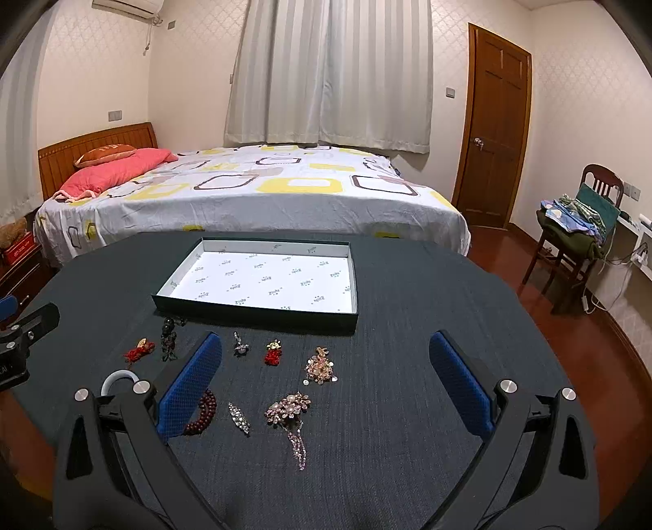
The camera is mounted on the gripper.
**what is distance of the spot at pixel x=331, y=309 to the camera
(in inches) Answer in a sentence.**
The camera is separated from the spot at pixel x=331, y=309 by 15 in.

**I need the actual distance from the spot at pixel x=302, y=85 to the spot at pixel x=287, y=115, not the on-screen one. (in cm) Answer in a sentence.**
The Euclidean distance from the spot at pixel x=302, y=85 to the spot at pixel x=287, y=115 measures 28 cm.

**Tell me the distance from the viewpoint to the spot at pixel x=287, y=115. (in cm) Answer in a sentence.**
In camera coordinates, the spot at pixel x=287, y=115 has a depth of 171 cm.

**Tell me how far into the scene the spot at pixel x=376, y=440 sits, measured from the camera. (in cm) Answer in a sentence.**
The estimated depth of the spot at pixel x=376, y=440 from the camera is 21 cm.

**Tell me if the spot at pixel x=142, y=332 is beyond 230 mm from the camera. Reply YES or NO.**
YES

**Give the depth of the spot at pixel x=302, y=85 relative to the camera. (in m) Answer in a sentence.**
The spot at pixel x=302, y=85 has a depth from the camera of 1.58 m.

